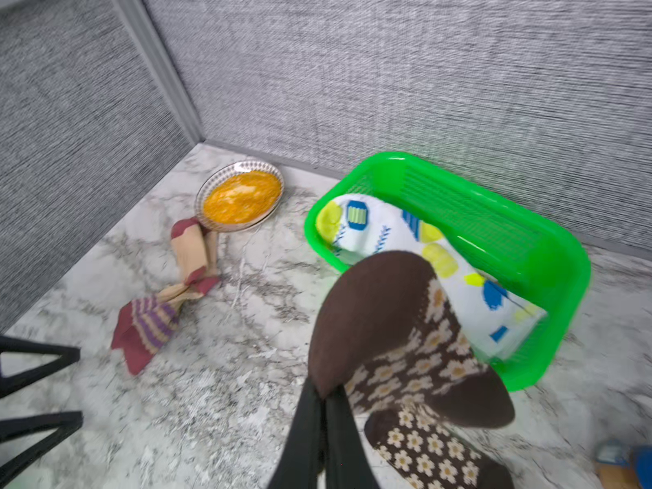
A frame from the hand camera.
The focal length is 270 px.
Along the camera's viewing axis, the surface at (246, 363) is 18 inches out.
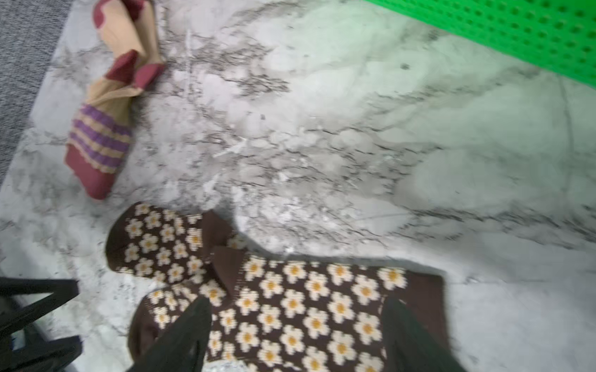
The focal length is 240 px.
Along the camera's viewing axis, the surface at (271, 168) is 10 inches out.
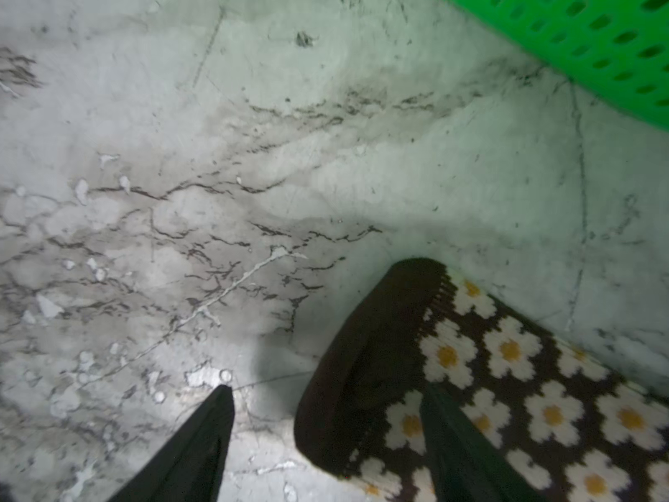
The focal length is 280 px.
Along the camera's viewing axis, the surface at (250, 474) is 5 inches out.
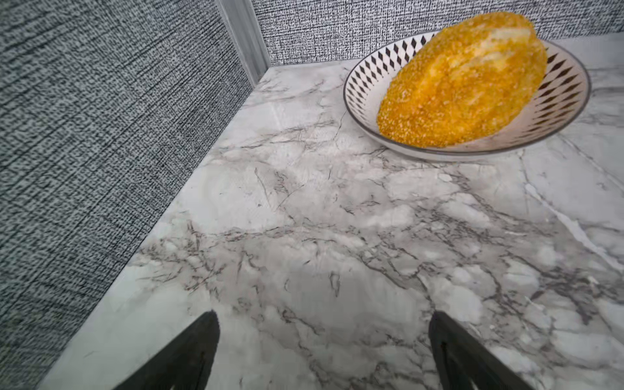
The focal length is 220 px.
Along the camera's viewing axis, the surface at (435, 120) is 7 inches out.
